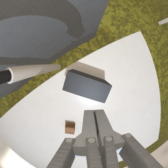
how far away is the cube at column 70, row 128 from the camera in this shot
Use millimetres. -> Approximately 344 mm.
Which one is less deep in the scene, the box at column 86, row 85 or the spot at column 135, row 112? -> The box at column 86, row 85.
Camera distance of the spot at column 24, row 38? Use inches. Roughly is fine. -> Approximately 12 in.
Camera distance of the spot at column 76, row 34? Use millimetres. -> Approximately 671 mm.
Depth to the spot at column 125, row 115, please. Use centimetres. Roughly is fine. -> Approximately 38 cm.
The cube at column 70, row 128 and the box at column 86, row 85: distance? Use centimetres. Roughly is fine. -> Approximately 23 cm.
